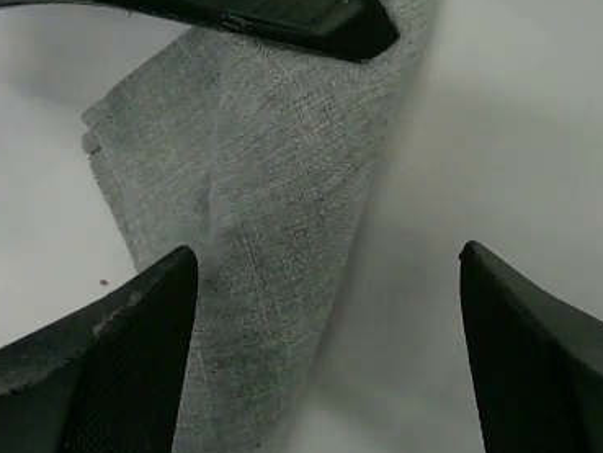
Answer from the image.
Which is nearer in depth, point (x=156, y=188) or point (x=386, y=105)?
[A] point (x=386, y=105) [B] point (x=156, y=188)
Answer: [A]
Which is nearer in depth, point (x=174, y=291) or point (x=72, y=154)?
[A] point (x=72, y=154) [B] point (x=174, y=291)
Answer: [B]
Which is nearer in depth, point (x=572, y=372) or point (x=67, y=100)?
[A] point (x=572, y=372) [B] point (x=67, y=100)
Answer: [A]
